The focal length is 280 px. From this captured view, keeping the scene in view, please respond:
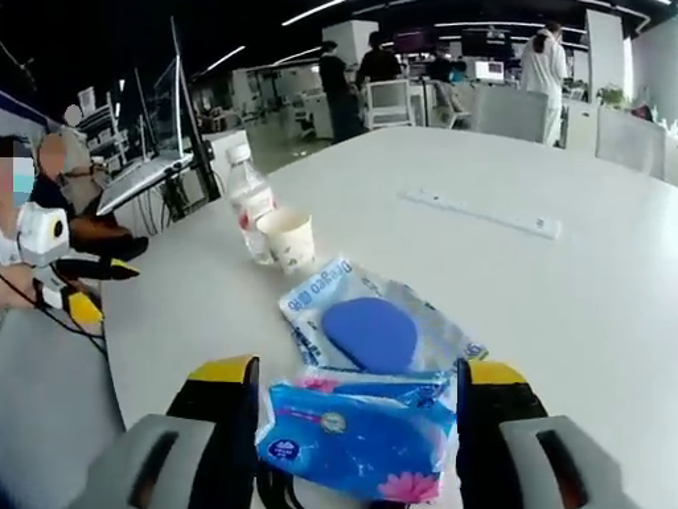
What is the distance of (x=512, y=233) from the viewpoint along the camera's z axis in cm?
36.2

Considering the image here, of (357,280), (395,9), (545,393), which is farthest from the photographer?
(395,9)

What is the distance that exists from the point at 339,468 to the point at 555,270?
335 millimetres

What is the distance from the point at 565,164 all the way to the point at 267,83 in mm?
5467

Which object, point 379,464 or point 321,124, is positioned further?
point 321,124

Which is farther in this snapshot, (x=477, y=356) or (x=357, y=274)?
(x=357, y=274)

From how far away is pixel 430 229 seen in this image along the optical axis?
410mm

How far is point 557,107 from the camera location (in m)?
1.572

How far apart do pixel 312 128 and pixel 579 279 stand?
4.519 meters

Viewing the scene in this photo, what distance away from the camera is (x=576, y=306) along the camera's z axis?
23.0 cm

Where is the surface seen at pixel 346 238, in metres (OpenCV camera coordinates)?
(0.012, -0.024, 0.429)

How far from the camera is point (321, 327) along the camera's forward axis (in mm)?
285

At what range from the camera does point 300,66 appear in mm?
4383

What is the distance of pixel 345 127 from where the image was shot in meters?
3.394

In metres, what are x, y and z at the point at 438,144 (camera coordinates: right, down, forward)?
(0.305, -0.338, 0.775)

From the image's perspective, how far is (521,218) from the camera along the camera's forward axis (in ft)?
1.268

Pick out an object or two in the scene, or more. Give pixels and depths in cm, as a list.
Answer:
- tissue pack (361,426): 16.2 cm
- white power strip (481,212): 42.3 cm

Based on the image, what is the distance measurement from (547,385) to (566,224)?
12.14 inches
